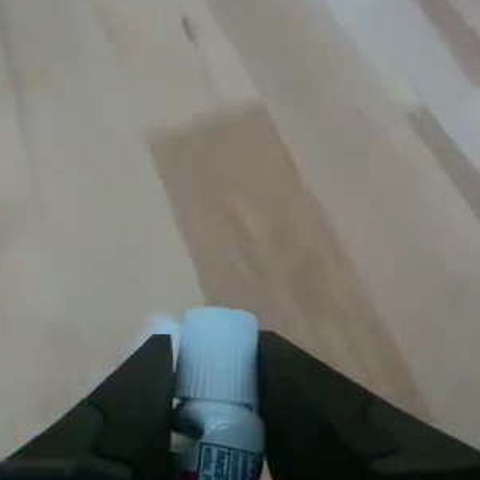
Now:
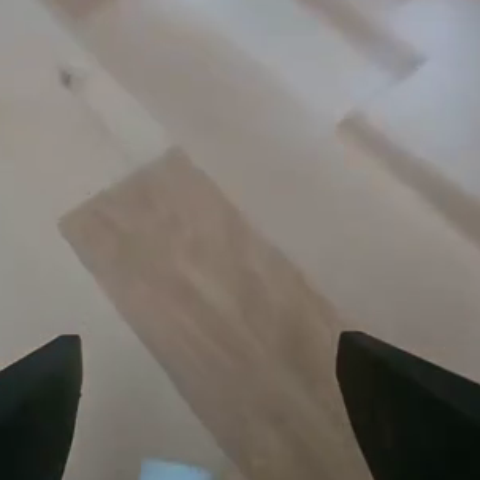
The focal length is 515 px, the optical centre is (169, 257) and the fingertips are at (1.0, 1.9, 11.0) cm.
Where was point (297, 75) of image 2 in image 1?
[387, 63]
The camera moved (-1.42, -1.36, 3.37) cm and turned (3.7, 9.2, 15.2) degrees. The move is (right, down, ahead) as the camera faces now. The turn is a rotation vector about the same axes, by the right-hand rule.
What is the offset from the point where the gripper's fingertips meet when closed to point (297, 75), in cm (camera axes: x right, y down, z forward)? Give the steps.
Match in image 1: (387, 63)
Lens distortion: small
With the camera's turn undone = (387, 63) rotated by (-3.7, -9.2, -15.2) degrees = (243, 71)
Shift in x = 243 - 297 = -54 px
Pixels from centre = 243 - 169 = 74 px
Depth = (focal length * move right - pixels from centre * move ahead) / shift = (515 * (-1.42) - 74 * 3.37) / (-54) = (-731.3 - 249.38) / (-54) = -980.68 / (-54) = 18.2 cm
Right of the camera = (x - centre x) * depth / focal length = (297 - 169) * 18.2 / 515 = 4.5 cm
Down from the camera = (y - centre y) * depth / focal length = (75 - 257) * 18.2 / 515 = -6.4 cm
From the fingertips = (right, down, depth) - fingertips = (4.5, -6.4, 18.2) - (1.0, 1.9, 11.0) = (3.5, -8.3, 7.2) cm
Between the fingers? no
